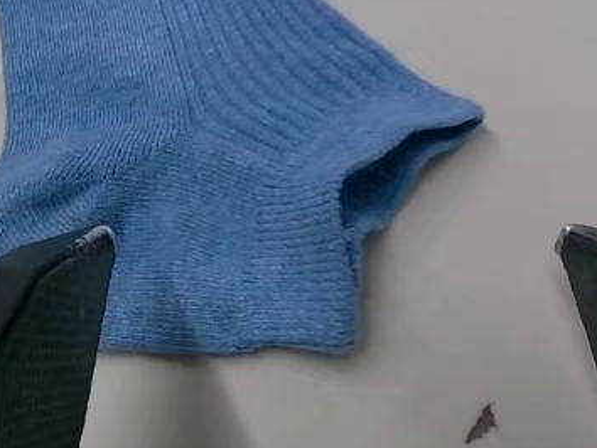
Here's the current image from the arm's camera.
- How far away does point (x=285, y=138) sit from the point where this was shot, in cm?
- It's 12.4 centimeters away.
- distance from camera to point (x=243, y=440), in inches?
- Approximately 4.2 inches.
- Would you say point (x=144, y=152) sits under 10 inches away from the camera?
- Yep.
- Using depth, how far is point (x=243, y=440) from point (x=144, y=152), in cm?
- The distance is about 5.6 centimeters.
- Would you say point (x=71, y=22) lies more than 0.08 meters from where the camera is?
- Yep.
